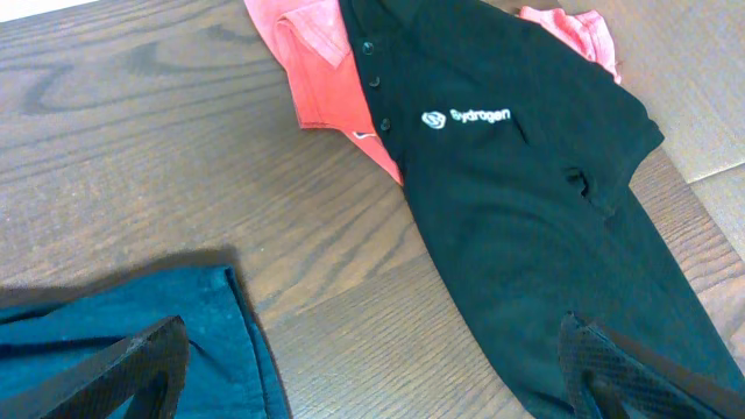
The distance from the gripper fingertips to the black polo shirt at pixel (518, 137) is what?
roughly 12.4 in
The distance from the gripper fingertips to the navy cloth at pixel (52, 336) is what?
roughly 10.7 in
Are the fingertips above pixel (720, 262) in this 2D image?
no
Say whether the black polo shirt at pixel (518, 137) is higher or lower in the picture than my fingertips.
higher
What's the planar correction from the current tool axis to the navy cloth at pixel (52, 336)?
left: 8.5 in and down: 4.5 in
